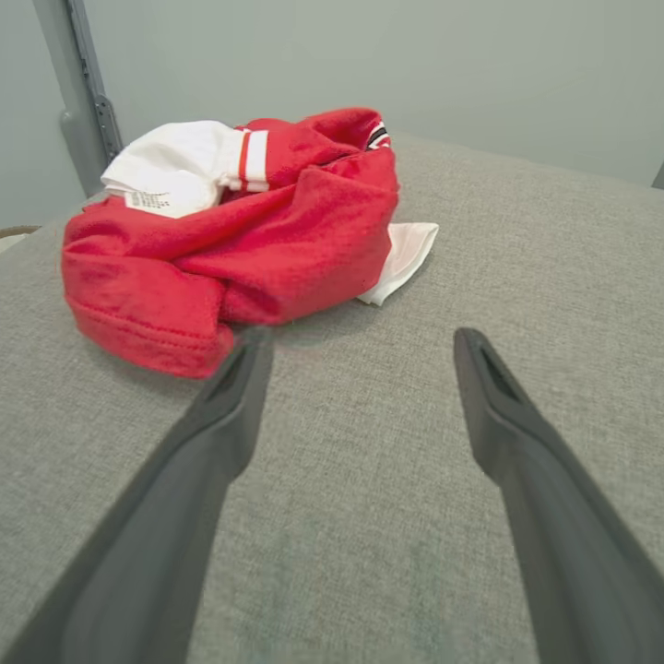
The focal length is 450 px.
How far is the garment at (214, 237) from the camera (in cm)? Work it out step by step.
True size ~ 15.6 cm
Endpoints: (73, 312), (388, 146)
Size in pixels = sqrt((388 - 73)**2 + (312 - 146)**2) = 356 px
Depth = focal length * true size / size in pixels = 450 * 15.6 / 356 = 19.7 cm
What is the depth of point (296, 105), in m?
0.728
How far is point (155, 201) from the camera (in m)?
0.225
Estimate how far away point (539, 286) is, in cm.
25.1
